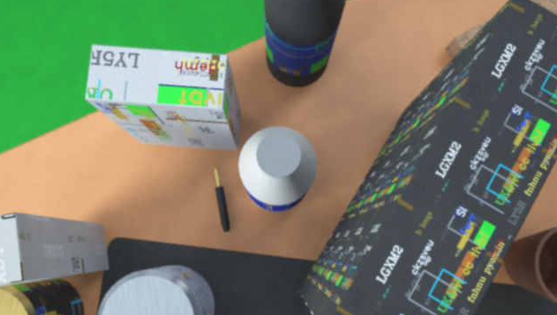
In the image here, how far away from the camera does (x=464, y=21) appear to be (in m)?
0.565

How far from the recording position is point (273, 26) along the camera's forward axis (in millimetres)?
429

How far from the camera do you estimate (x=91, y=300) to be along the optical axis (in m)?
0.521

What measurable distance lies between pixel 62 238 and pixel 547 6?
0.465 metres

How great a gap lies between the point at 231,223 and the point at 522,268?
25.3 cm

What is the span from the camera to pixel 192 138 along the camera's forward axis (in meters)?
0.494

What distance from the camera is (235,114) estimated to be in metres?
0.481

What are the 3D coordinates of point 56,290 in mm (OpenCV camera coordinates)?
(-182, 109, 477)

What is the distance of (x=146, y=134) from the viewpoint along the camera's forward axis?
19.42 inches

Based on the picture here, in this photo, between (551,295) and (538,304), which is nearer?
(551,295)

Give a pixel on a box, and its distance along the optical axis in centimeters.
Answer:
[454,190], 27.9 centimeters

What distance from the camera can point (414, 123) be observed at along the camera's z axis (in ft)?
1.307

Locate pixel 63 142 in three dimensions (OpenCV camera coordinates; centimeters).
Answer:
(-20.0, -1.4, 54.3)

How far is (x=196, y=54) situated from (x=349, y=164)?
0.212m

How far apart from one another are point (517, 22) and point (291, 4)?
155mm

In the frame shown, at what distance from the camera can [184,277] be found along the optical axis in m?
0.446

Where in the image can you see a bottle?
(277, 168)
